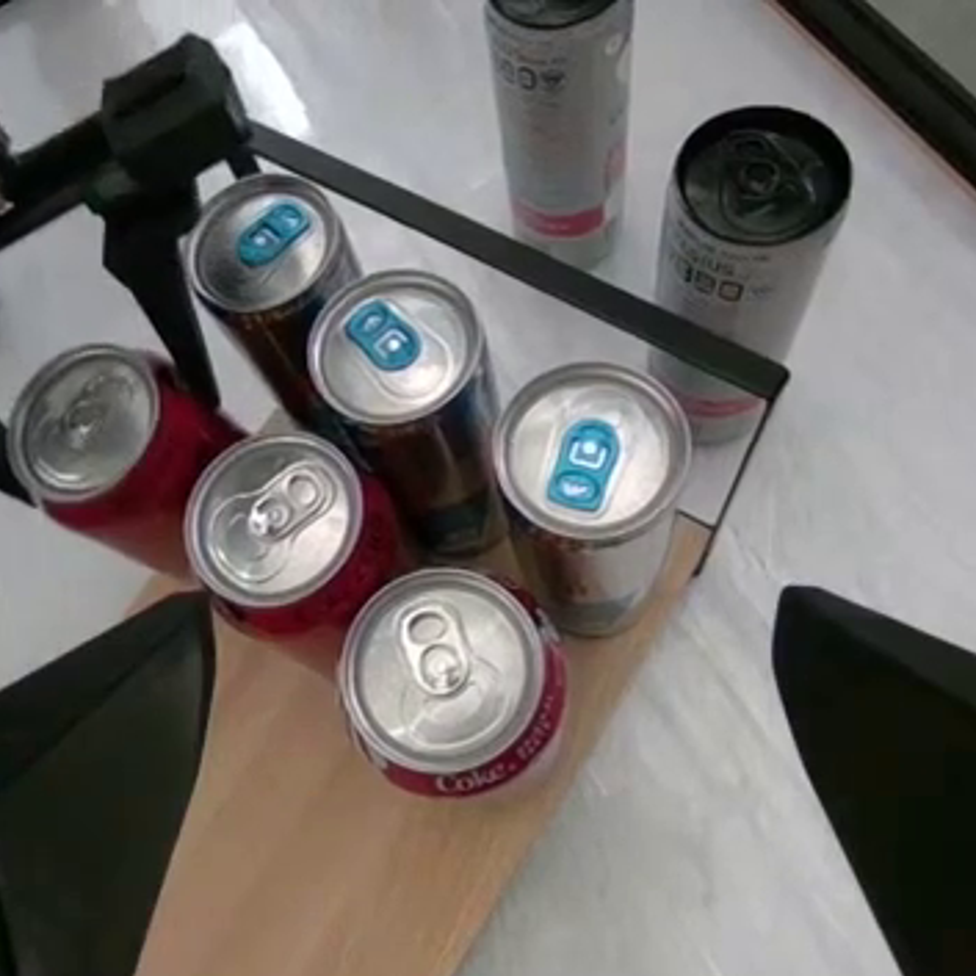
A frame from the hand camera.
fingertips to the red canned beverage at (114, 438) = 20cm
distance, fingertips to the can at (452, 673) = 13cm
